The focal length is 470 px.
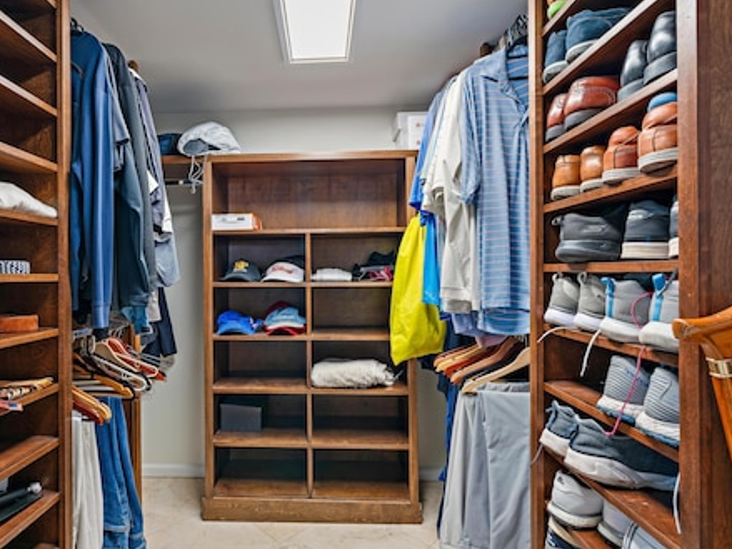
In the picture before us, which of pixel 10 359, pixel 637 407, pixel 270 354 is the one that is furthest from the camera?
pixel 270 354

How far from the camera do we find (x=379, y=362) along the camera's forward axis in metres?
2.44

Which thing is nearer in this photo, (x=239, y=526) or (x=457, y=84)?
(x=457, y=84)

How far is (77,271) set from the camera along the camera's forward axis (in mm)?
1281

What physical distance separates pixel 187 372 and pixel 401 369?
1266 mm

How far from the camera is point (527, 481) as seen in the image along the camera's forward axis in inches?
61.5

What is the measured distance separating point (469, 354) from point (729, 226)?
1.25 m

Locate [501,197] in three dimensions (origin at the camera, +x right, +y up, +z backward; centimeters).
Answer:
(41, 24, -155)

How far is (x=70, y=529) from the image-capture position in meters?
1.25

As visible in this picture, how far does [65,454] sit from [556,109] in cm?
163

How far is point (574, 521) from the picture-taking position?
3.96ft

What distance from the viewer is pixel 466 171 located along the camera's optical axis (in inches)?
62.5

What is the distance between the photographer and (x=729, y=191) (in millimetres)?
796

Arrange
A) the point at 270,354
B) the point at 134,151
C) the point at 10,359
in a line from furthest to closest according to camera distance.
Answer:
the point at 270,354 → the point at 134,151 → the point at 10,359

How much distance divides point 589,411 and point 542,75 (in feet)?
2.87

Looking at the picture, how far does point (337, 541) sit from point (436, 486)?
0.80 meters

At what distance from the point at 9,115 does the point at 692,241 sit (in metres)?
1.61

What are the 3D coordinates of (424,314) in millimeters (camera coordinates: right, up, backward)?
(248, -181, -2190)

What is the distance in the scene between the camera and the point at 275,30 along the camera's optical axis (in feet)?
5.85

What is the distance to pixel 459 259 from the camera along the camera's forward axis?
1.66 meters

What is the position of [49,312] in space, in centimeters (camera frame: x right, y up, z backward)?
(-90, -11, -122)

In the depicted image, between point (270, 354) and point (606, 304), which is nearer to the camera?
point (606, 304)
